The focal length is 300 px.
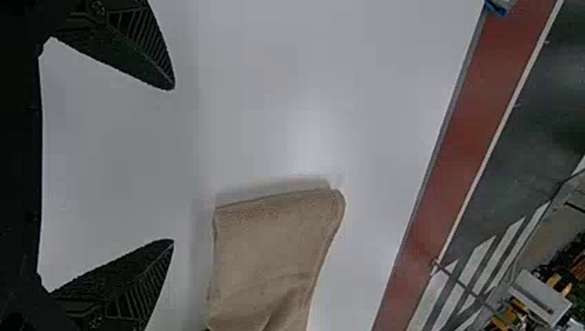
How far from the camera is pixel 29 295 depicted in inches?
3.83

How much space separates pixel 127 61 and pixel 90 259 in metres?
0.21

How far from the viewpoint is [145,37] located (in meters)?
0.15

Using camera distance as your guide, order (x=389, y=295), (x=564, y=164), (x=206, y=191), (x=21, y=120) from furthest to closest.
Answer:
1. (x=564, y=164)
2. (x=389, y=295)
3. (x=206, y=191)
4. (x=21, y=120)

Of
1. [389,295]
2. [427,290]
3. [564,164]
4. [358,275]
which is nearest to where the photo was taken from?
[358,275]

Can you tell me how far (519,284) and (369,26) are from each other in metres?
7.87

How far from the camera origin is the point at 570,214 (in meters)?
6.32

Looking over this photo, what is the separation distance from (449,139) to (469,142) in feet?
1.13

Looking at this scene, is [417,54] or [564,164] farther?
[564,164]

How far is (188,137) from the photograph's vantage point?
26.8cm

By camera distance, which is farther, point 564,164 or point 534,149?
point 564,164

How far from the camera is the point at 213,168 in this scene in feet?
0.97

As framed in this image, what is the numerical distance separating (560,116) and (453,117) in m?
2.19

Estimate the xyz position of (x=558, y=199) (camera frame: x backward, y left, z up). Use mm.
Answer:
(-5007, -4492, -592)

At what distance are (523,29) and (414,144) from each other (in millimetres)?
2320

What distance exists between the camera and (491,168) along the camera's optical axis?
2.93 meters

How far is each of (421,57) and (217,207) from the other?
0.31m

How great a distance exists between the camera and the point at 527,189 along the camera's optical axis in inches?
155.71

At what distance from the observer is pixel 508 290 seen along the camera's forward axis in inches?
249.99

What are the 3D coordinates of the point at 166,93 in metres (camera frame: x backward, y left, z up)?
(-0.240, 0.102, 0.058)

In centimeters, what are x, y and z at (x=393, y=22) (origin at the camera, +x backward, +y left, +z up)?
(-33.1, -11.3, 15.8)

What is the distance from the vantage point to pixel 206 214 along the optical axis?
0.32 meters

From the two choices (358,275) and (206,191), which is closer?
(206,191)
